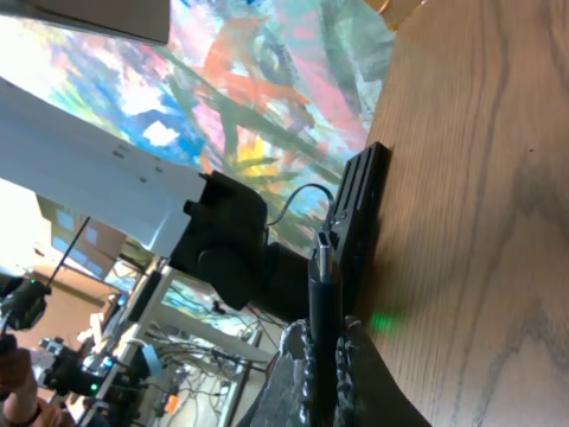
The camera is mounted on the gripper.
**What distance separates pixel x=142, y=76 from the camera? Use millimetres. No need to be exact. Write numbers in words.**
One thousand ninety-three millimetres.

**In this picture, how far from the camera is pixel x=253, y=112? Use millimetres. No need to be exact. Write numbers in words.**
One thousand fifty-four millimetres.

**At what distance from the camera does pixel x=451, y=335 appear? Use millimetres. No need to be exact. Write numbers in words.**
Two hundred forty-five millimetres.

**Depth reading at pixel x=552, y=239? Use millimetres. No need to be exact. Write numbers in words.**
Two hundred fourteen millimetres.

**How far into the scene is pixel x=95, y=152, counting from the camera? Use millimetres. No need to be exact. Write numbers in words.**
Two hundred eighty-three millimetres.

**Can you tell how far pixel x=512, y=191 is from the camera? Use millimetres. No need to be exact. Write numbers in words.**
Two hundred sixty millimetres.

